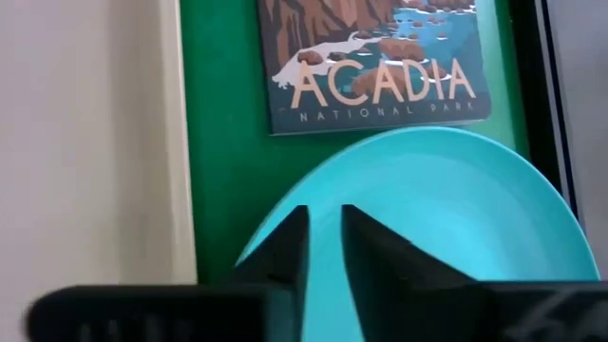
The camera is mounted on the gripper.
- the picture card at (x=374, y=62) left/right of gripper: Right
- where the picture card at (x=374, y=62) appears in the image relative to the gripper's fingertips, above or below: Above
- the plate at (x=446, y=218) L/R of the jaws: Right
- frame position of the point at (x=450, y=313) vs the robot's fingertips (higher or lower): Lower
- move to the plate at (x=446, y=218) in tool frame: Right by 8.2 cm, then down by 4.3 cm, then forward by 7.9 cm
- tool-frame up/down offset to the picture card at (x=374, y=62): Up by 5.1 cm
